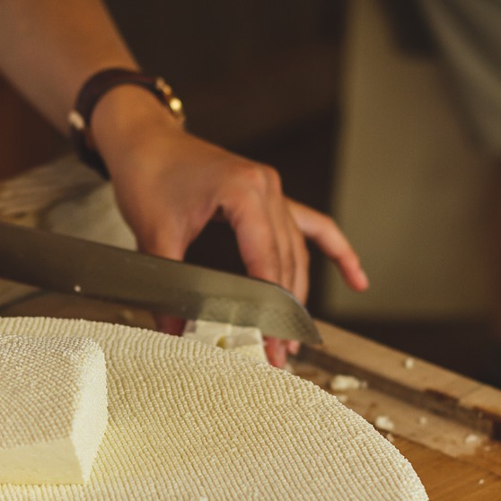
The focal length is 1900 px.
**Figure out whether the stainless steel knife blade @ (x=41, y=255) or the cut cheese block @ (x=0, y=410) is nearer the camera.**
cut cheese block

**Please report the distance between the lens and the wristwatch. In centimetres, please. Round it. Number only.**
104

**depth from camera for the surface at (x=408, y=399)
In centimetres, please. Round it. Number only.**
94

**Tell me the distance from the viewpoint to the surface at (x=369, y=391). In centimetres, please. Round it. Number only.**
95

